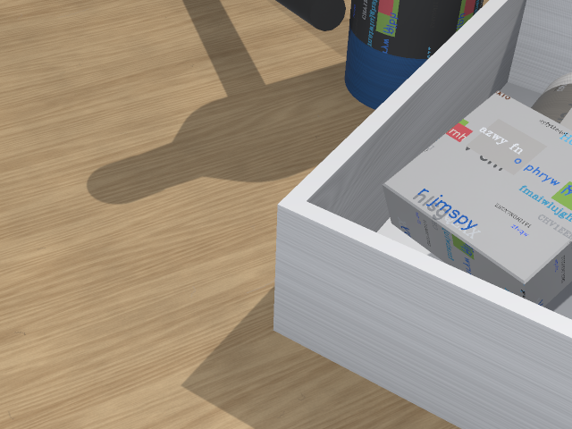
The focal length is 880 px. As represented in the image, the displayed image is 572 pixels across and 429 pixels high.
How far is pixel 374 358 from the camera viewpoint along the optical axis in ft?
1.21

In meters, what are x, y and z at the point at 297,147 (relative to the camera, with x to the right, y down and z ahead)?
(0.006, -0.038, 0.499)

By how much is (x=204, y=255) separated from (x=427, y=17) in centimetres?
18.1

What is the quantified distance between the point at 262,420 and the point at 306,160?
17.5 cm

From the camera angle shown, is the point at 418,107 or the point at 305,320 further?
the point at 418,107

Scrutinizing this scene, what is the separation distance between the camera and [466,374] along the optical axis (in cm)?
34.0

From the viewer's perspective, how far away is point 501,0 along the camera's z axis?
48.1 cm

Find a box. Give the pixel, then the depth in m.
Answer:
[493, 198], 0.355 m

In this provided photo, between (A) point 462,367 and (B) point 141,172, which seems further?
(B) point 141,172

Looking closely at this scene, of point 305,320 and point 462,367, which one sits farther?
point 305,320

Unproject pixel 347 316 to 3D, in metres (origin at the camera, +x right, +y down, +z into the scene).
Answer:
(0.025, 0.042, 0.362)

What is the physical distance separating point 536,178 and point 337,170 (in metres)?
0.08

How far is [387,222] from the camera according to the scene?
450 millimetres

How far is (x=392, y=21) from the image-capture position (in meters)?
0.49

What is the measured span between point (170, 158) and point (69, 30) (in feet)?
0.52

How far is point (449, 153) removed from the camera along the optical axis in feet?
1.23

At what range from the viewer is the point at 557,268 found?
33.8cm

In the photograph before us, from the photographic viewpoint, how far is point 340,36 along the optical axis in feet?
1.95
